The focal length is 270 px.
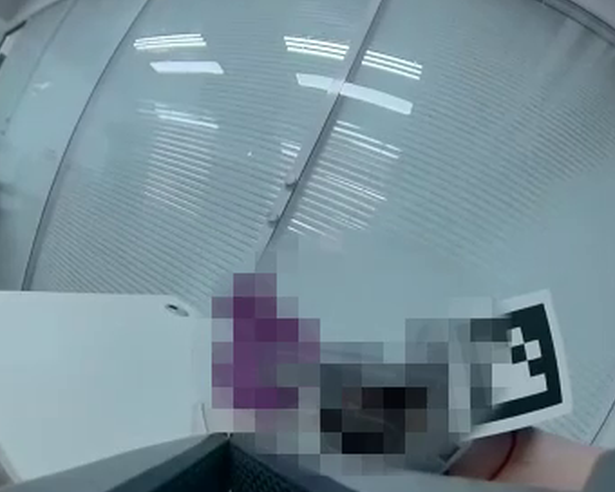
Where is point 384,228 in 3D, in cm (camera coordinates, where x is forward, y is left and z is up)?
(70.9, -19.1, 4.5)

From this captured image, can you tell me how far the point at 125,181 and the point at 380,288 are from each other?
920mm

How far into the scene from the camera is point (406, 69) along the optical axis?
77.8 cm

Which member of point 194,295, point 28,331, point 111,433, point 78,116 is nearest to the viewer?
point 111,433

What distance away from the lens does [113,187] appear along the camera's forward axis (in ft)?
2.861

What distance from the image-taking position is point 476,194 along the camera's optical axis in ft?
2.264

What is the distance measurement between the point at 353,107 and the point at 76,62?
1566 mm

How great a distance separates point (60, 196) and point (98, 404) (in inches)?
48.34

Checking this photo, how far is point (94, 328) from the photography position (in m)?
0.337

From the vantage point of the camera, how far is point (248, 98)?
0.830m

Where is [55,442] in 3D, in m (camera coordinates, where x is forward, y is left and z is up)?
(0.125, 0.202, -0.160)

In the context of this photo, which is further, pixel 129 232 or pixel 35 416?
pixel 129 232

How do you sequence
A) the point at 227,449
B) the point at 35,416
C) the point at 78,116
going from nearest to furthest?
1. the point at 227,449
2. the point at 35,416
3. the point at 78,116

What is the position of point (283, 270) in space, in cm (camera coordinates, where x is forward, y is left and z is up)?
(72.5, 6.3, -6.3)

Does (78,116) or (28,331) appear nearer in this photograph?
(28,331)

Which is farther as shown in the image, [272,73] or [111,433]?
[272,73]

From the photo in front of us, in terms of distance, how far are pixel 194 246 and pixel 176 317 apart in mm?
257

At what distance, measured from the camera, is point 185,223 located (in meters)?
0.787

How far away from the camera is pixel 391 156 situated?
0.738m

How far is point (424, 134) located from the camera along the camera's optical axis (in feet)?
2.414

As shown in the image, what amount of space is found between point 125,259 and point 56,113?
42.87 inches

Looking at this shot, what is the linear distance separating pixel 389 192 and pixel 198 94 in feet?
2.315

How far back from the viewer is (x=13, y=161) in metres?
1.100
